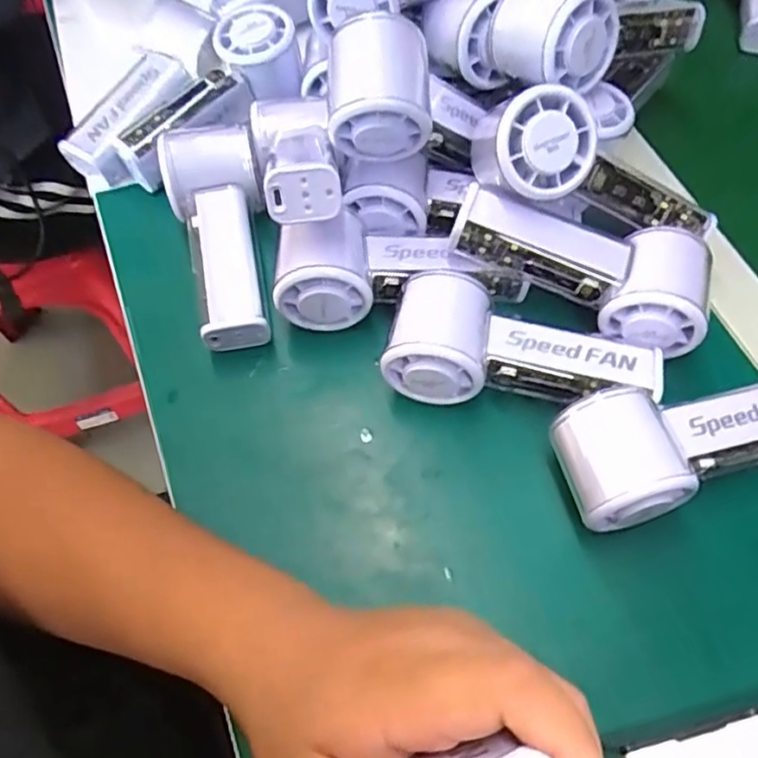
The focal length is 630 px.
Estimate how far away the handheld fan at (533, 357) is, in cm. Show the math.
Endpoints: (396, 311), (660, 400)
Physical span ~ 15.8 cm
Span in pixels = sqrt((660 - 396)**2 + (400 - 311)**2) = 279 px
Distance = focal length * physical span / span in pixels = 630 * 15.8 / 279 = 35.7 cm
